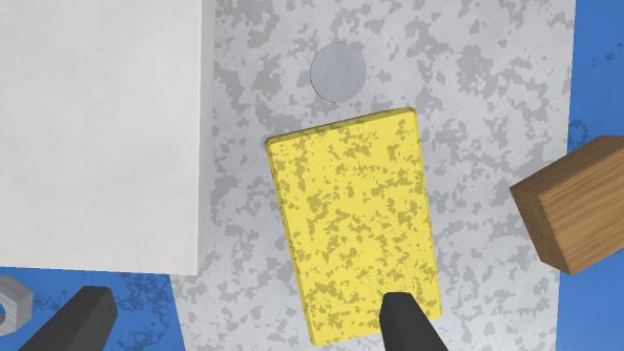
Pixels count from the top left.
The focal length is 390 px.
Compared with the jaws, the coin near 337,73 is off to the right.
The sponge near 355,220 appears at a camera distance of 164 mm.
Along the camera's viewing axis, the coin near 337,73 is 177 mm out.
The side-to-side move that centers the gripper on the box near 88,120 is 61 mm to the left.
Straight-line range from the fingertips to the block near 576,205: 162 mm.
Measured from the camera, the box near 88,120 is 140 mm away.
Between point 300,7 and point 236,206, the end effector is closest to point 236,206.
